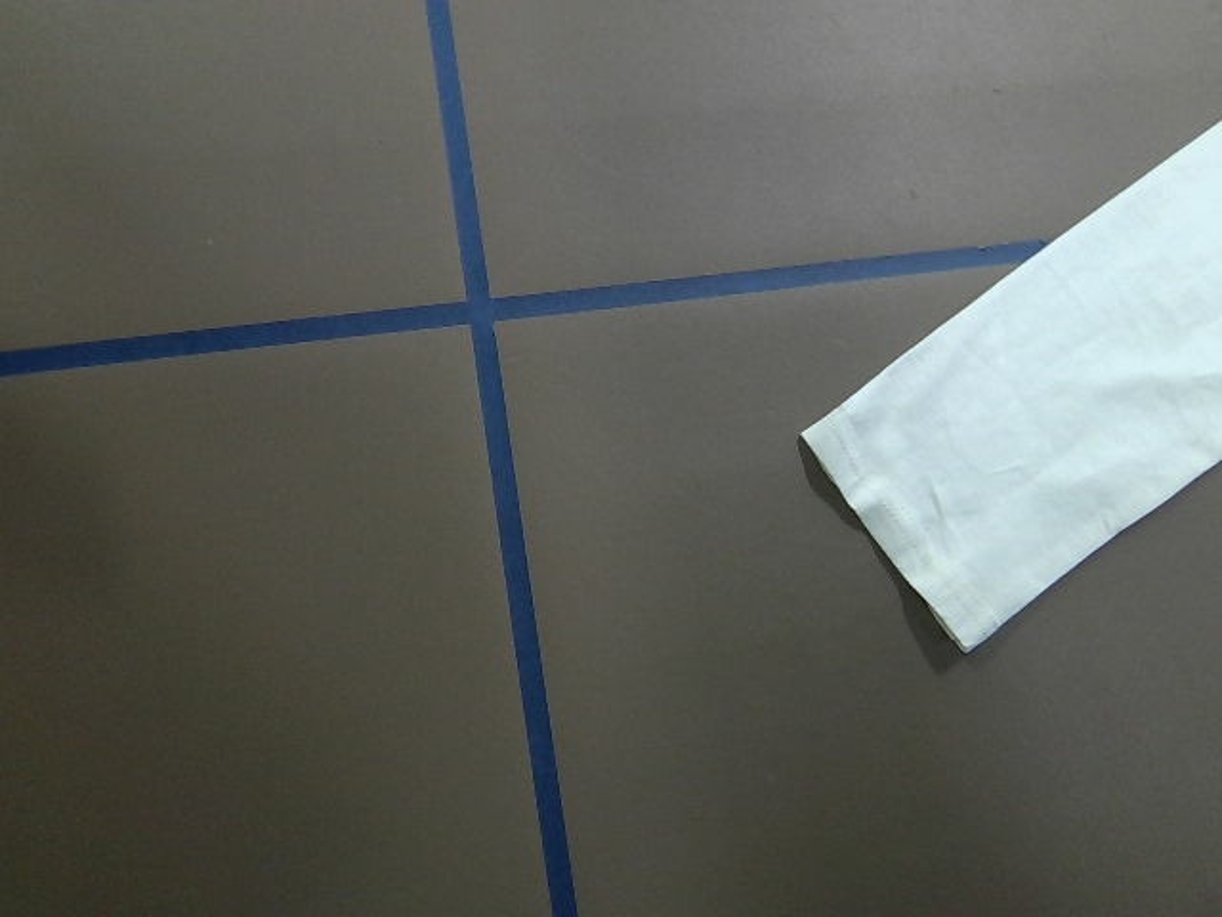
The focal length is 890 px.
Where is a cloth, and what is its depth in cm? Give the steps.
Location: (1058, 409)
Endpoints: (1007, 278), (1171, 493)
Apparent span = √((1171 − 1007)² + (493 − 278)²) = 270 px
Actual span ≈ 12.5 cm
Distance from the camera = focal length × actual span / apparent span = 890 × 12.5 / 270 = 41.2 cm
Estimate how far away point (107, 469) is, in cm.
34.4
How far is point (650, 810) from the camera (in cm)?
36.0
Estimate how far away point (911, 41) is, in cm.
41.6
